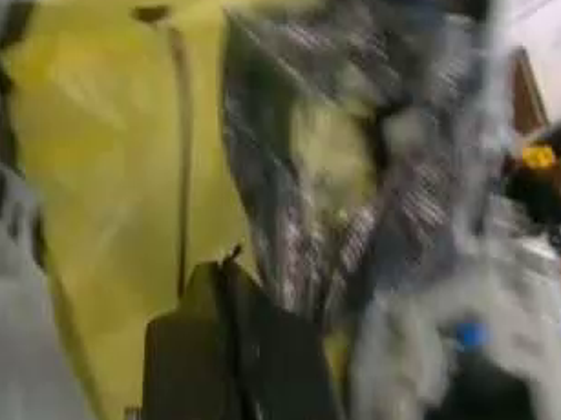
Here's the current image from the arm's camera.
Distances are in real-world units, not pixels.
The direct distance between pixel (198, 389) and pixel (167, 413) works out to 0.7 centimetres.
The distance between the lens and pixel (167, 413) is 9.8 centimetres.
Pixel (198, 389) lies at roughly 10.3 centimetres from the camera.
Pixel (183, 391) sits 10.2 centimetres from the camera.
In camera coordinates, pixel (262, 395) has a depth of 10.2 centimetres.
